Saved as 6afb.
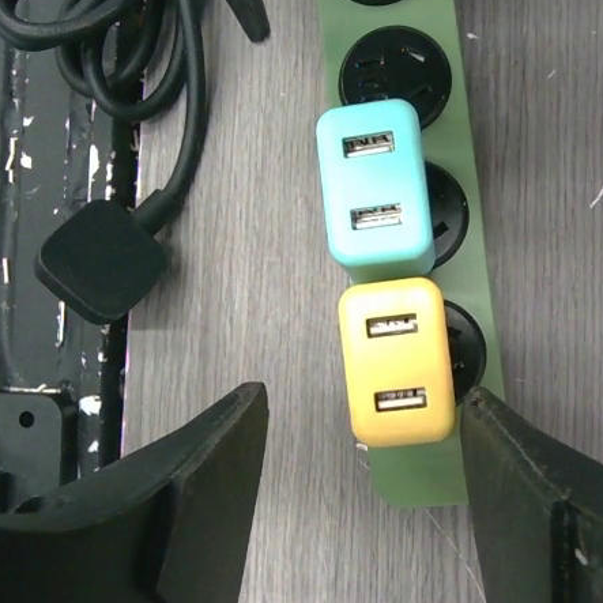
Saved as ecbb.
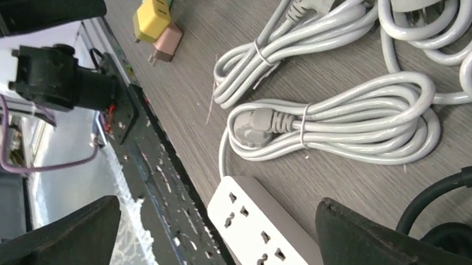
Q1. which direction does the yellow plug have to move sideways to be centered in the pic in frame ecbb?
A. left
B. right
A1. B. right

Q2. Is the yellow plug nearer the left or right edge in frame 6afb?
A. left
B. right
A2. B. right

